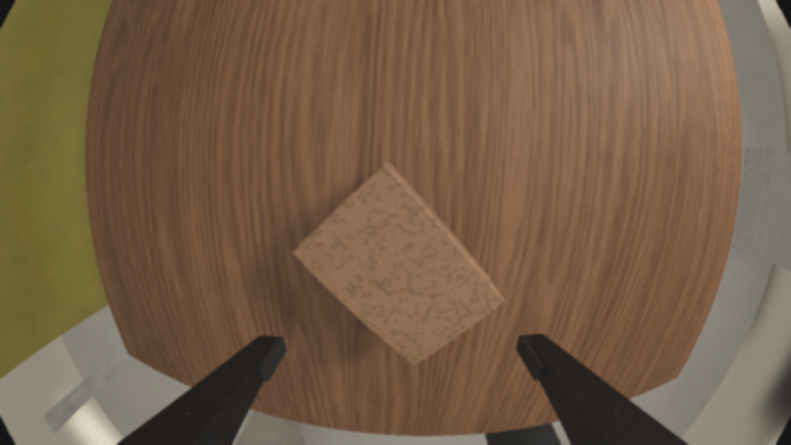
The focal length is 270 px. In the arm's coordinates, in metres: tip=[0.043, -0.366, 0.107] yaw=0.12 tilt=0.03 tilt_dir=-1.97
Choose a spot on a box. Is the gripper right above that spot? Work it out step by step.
Box: pixel (398, 267)
Where the gripper would land: (402, 306)
Gap right in the image ~ -0.002 m
Gap up in the image ~ 0.018 m
Image right, in the arm's axes = (cos(yaw), sin(yaw)) = (cos(0.12), sin(0.12)) = (0.993, 0.120)
Image up, in the arm's axes = (-sin(yaw), cos(yaw)) = (-0.120, 0.993)
Move = gap right * image right + gap up * image up = -0.002 * (0.993, 0.120) + 0.018 * (-0.120, 0.993) = (-0.004, 0.018) m
Goal = tip + move = (0.043, -0.366) + (-0.004, 0.018) = (0.039, -0.348) m
Distance to move = sqrt((-0.004)**2 + 0.018**2) = 0.018 m
Lined up (within 0.02 m)? 0.018 < 0.02, so yes
